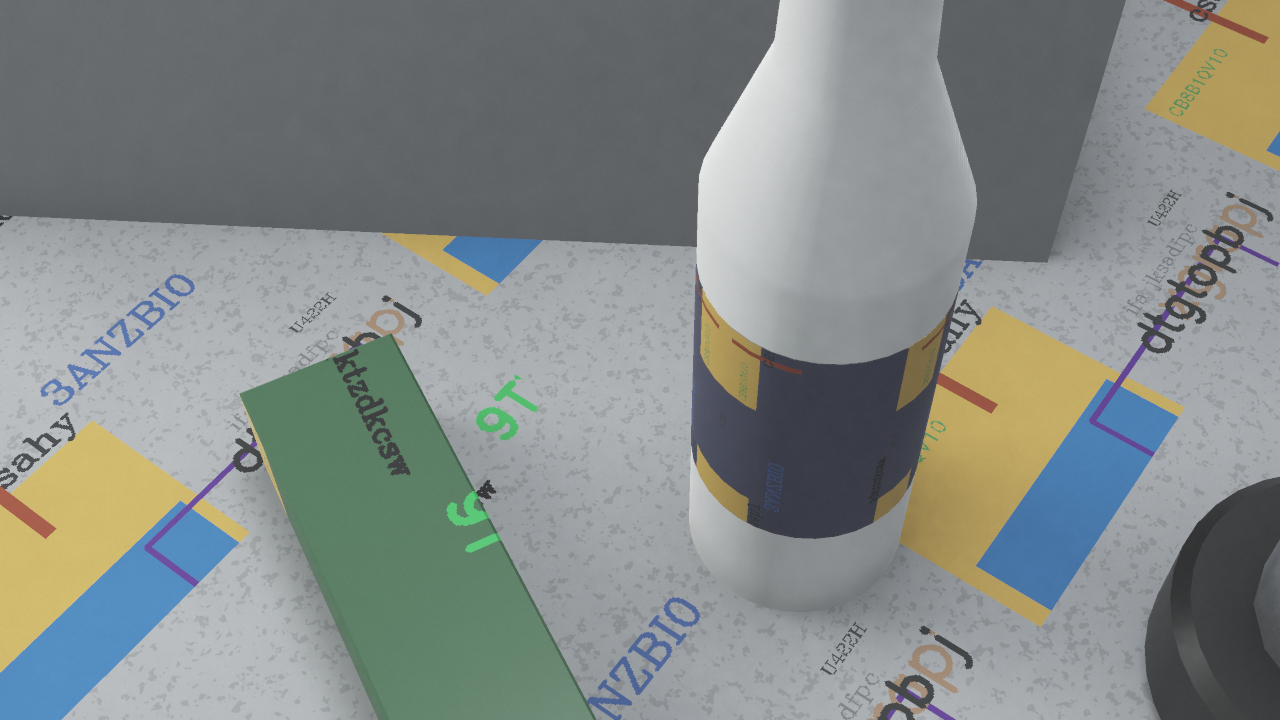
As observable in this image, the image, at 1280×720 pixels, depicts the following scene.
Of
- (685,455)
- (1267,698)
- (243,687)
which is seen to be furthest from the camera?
(685,455)

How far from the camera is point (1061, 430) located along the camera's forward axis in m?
0.48

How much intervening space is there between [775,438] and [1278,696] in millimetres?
138

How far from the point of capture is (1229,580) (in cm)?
41.4

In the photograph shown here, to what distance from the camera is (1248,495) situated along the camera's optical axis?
0.43m

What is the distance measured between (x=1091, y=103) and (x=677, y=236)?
5.26 inches

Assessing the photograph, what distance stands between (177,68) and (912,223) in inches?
9.66

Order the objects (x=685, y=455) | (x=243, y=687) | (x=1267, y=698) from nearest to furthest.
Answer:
(x=1267, y=698) < (x=243, y=687) < (x=685, y=455)

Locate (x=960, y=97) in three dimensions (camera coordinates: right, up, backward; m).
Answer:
(0.091, 0.074, -0.465)

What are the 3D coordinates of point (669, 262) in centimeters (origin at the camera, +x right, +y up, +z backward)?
(0.9, 3.1, -52.2)

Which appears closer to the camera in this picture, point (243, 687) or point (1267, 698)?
point (1267, 698)

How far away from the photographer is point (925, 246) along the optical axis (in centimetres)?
33.6

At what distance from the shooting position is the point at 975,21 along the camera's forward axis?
17.42 inches

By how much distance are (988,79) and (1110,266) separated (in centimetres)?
9.3

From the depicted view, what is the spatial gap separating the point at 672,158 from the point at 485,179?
5.9cm

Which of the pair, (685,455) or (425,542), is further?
(685,455)

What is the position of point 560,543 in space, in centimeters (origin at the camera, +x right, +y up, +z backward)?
(-2.2, -5.2, -46.2)

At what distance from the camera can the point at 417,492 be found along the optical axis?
1.404ft

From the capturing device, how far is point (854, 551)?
1.402 ft

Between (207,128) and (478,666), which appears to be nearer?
(478,666)

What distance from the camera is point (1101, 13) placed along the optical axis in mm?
437

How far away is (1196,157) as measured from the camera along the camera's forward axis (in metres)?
0.55

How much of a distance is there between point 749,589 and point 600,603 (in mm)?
41
